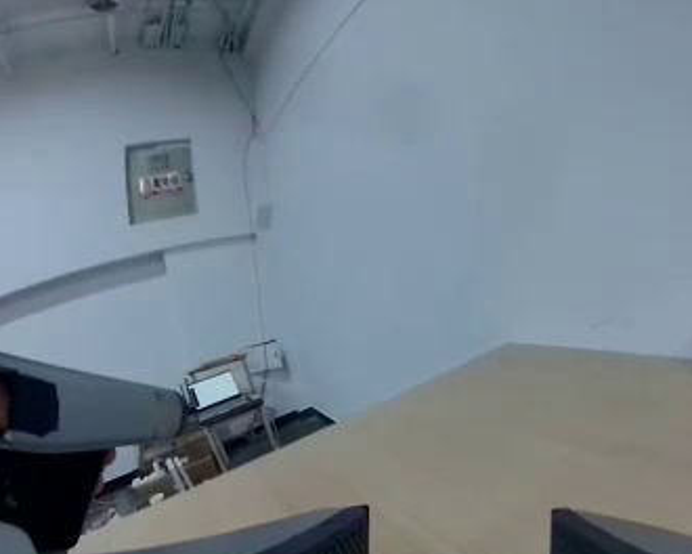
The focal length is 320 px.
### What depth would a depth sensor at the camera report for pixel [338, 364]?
5.3ft

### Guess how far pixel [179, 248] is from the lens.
6.9ft

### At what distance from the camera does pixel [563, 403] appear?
1.2ft

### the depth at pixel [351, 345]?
4.8ft

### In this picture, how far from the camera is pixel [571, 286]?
1.9ft

